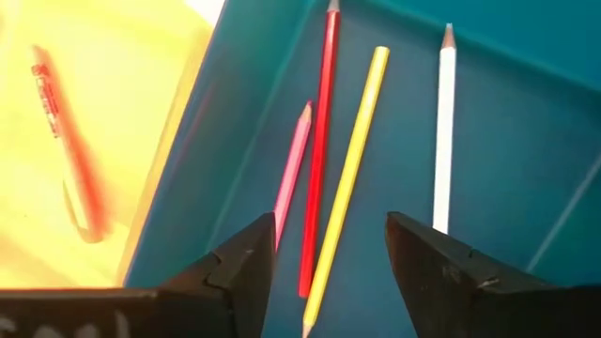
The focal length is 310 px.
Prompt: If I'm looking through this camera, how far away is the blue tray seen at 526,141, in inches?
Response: About 6 in

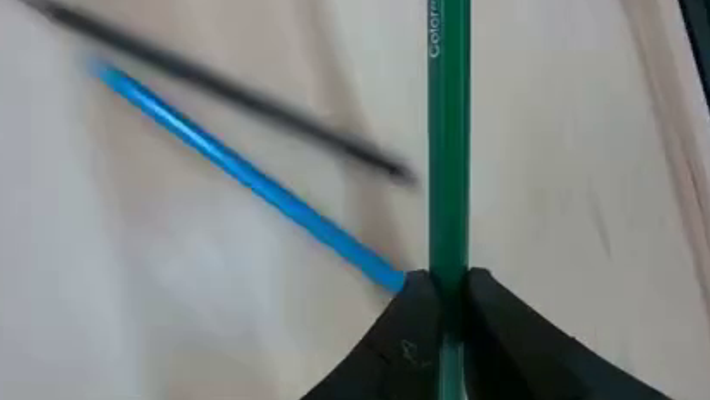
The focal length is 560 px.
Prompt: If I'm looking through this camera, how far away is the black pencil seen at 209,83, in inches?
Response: About 9 in

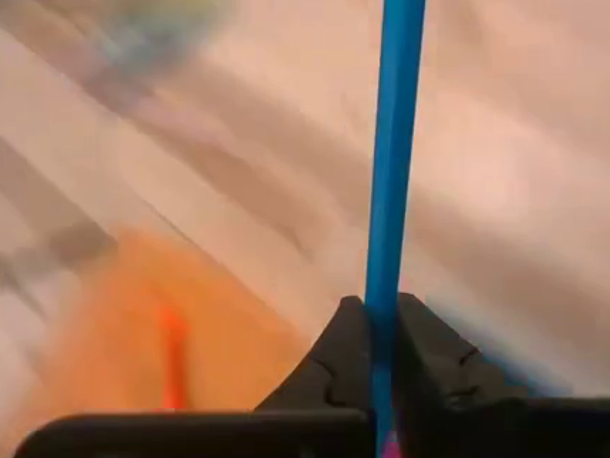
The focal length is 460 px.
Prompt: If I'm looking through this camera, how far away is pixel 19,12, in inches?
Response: About 22 in

